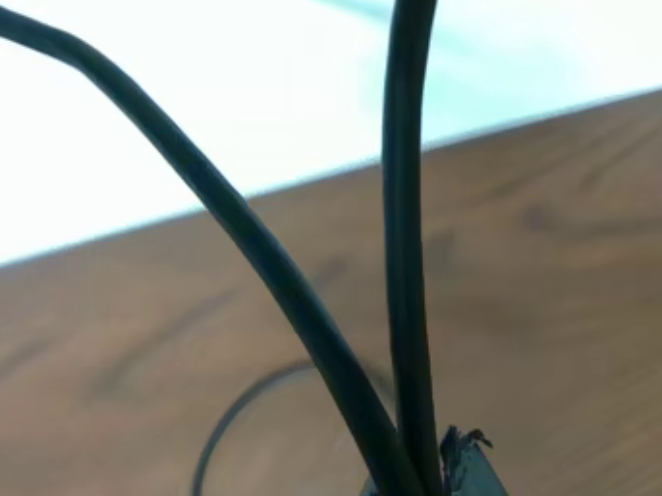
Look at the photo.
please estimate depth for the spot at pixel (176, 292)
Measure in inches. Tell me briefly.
The camera is 17.0 inches from the spot at pixel (176, 292).

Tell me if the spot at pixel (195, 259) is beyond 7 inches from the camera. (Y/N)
Y

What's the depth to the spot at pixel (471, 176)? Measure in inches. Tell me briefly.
About 17.1 inches from the camera.

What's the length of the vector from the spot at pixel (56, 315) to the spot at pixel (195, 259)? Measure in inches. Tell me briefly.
Best guess: 3.8 inches.

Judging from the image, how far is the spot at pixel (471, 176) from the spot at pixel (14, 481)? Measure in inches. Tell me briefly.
Approximately 13.8 inches.

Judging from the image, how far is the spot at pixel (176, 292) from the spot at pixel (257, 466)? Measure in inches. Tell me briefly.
5.0 inches

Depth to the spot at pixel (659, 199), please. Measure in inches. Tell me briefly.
Roughly 16.2 inches from the viewpoint.

